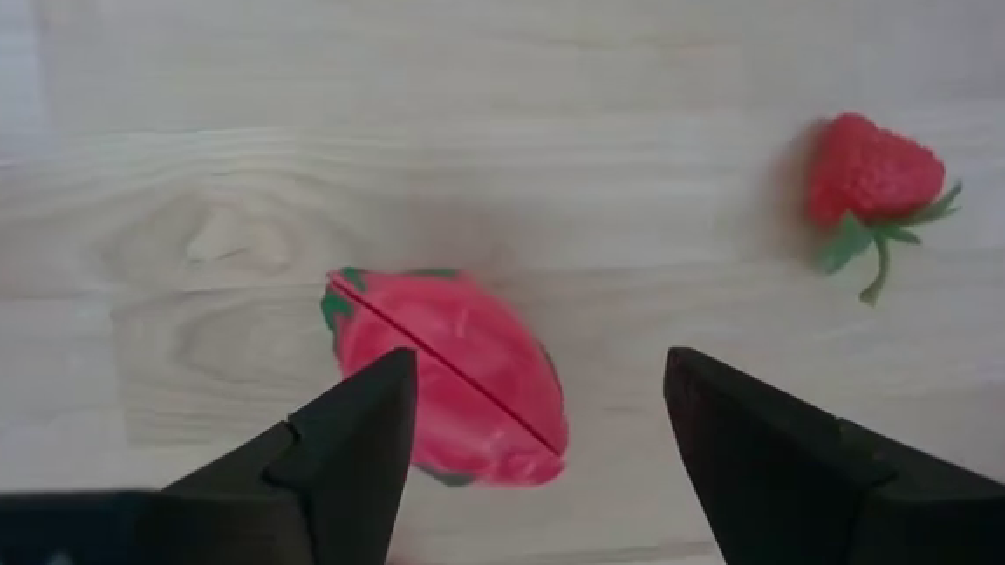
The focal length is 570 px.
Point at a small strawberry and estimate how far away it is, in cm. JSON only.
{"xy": [876, 178], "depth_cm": 15.6}
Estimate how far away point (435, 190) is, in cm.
16.9
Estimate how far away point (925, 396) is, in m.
0.192
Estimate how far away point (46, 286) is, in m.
0.164
